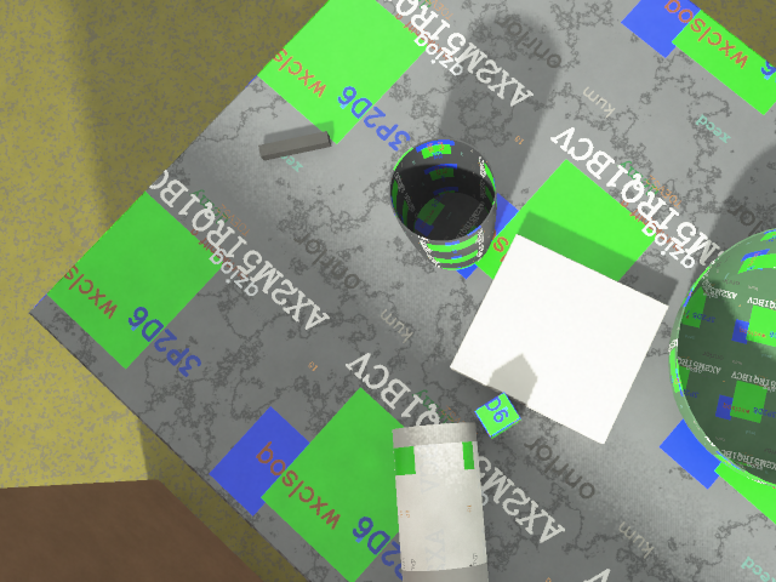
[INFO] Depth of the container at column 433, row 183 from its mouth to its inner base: 128 millimetres
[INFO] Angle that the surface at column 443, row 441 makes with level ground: 15 deg
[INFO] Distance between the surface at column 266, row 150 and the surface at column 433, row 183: 156 millimetres
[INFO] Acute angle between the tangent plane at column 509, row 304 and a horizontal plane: 0 deg
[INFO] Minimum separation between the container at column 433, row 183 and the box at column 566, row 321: 17 millimetres
